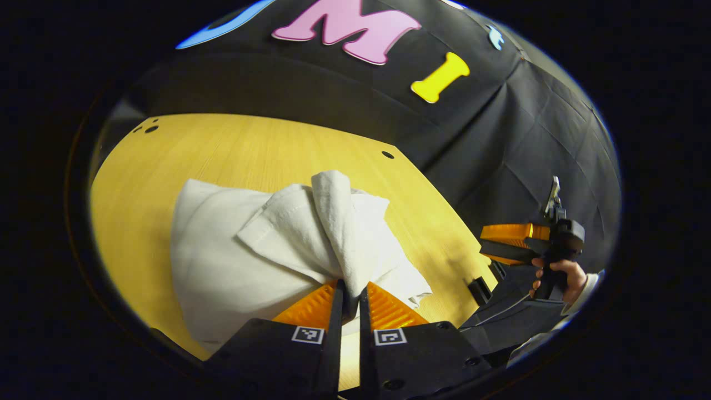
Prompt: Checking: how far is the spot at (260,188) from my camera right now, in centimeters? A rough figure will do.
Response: 26 cm

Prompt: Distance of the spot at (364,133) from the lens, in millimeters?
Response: 647 mm

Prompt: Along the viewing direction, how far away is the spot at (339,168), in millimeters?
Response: 401 mm

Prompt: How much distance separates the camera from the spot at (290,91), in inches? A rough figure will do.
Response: 16 in

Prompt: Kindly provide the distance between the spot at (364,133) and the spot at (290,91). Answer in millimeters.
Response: 339 mm

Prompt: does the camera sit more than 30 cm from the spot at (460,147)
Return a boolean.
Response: true

